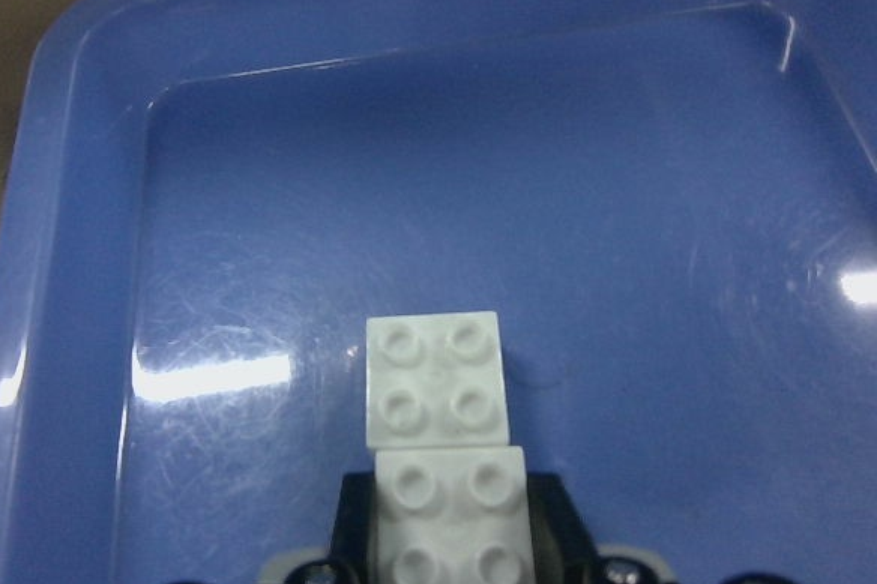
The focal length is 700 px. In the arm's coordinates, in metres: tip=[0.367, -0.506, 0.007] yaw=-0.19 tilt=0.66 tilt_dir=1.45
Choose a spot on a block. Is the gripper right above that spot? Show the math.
Block: at (434, 365)
Going straight down, the gripper lands at: (450, 515)
Offset right in the picture: about -0.002 m
Offset up in the picture: about 0.031 m
Picture right, in the arm's axes = (cos(yaw), sin(yaw)) = (cos(-0.19), sin(-0.19)) = (0.982, -0.189)
Picture up, in the arm's axes = (-sin(yaw), cos(yaw)) = (0.189, 0.982)
Move = offset right * picture right + offset up * picture up = -0.002 * (0.982, -0.189) + 0.031 * (0.189, 0.982) = (0.004, 0.031) m
New position = tip + move = (0.367, -0.506) + (0.004, 0.031) = (0.371, -0.475) m
Length of the move = sqrt(0.004^2 + 0.031^2) = 0.031 m
Lined up (within 0.02 m)? 0.031 >= 0.02, so no
